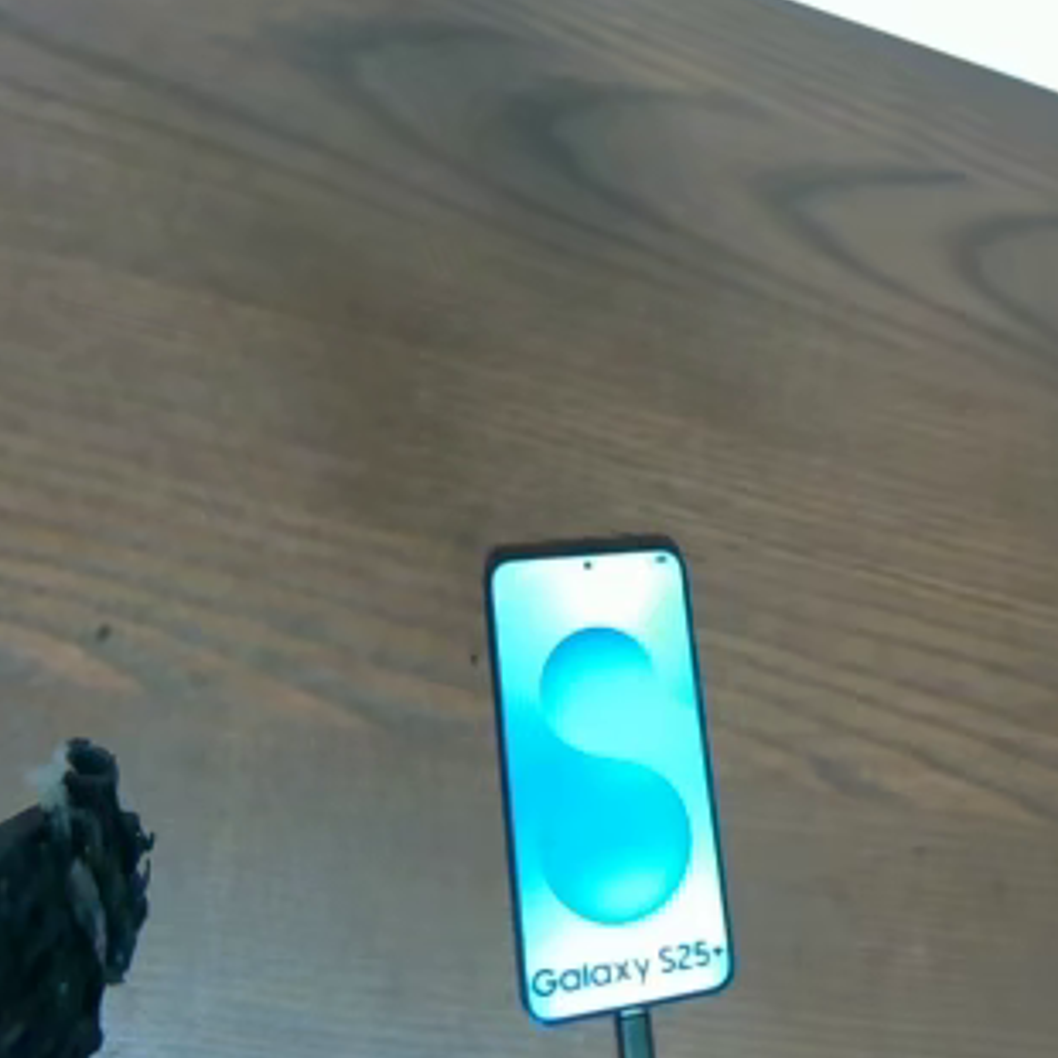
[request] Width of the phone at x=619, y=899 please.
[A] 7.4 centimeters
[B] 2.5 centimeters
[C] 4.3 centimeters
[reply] A
